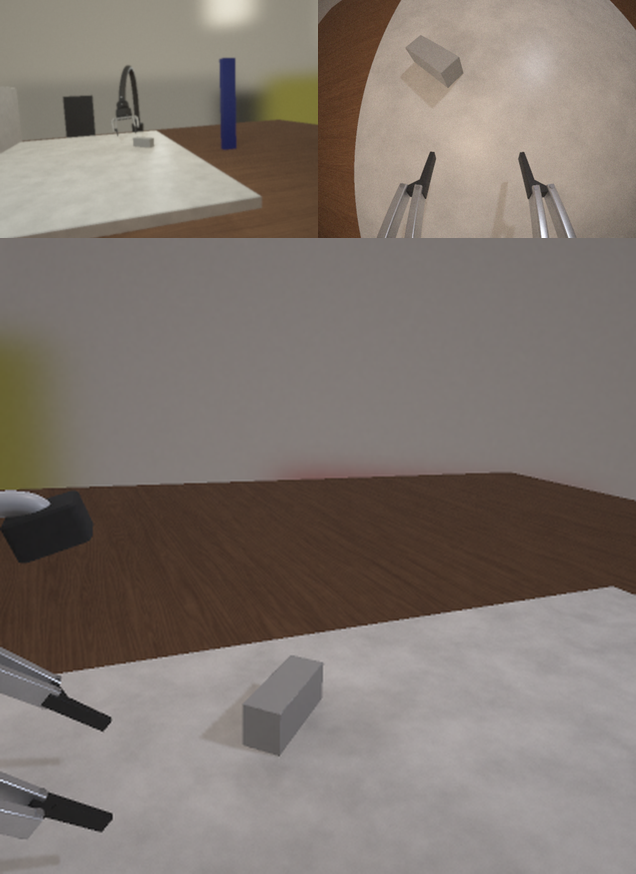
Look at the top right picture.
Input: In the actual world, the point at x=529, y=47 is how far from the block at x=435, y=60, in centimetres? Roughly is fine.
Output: 16 cm
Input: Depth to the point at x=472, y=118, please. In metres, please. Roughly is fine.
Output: 0.21 m
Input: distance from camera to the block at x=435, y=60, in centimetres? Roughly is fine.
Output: 20 cm
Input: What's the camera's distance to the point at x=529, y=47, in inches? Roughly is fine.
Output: 10 in
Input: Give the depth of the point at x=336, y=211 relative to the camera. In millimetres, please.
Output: 711 mm
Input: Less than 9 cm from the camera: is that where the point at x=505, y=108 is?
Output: no
